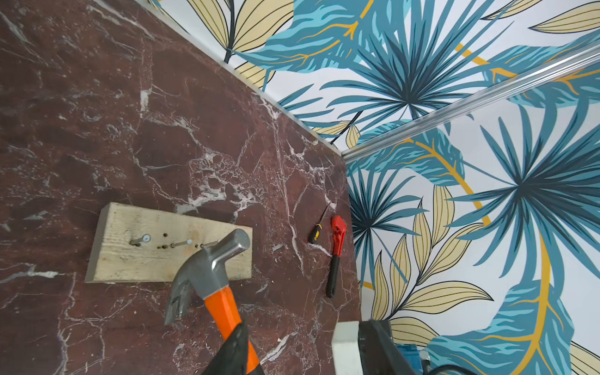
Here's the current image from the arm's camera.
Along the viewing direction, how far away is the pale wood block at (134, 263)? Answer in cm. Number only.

27.3

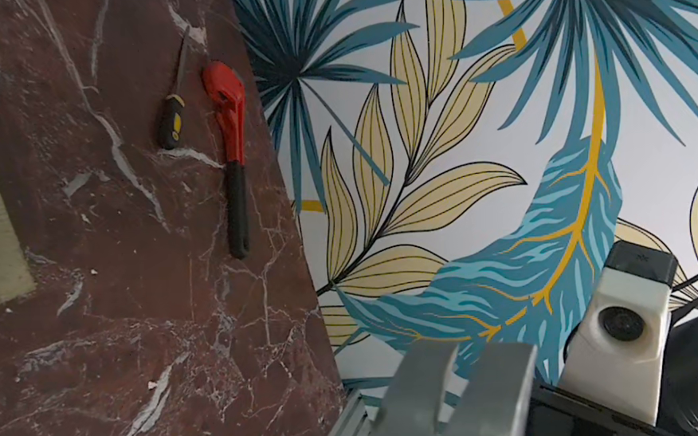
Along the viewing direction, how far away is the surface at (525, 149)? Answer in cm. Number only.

72.0

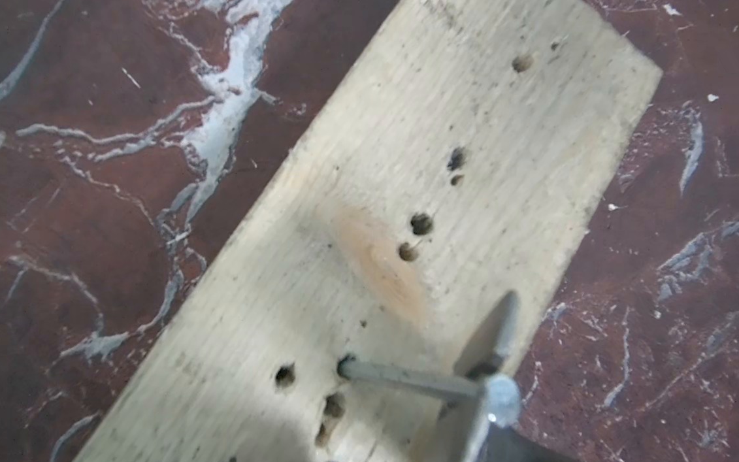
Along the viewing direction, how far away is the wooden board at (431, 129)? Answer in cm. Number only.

12.8

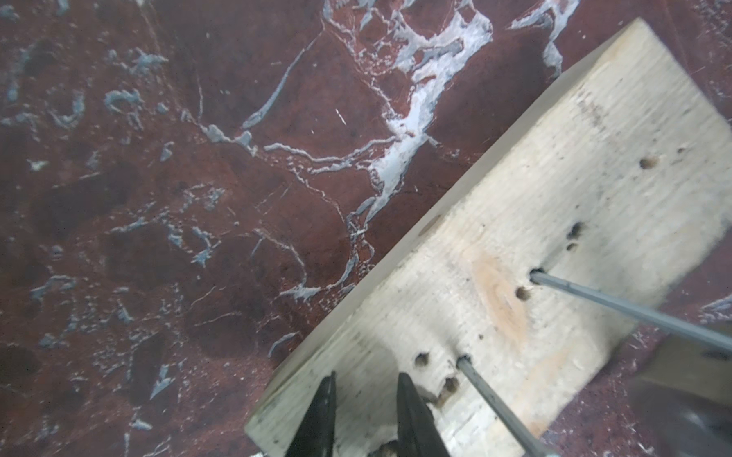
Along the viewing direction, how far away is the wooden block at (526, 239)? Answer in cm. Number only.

10.0

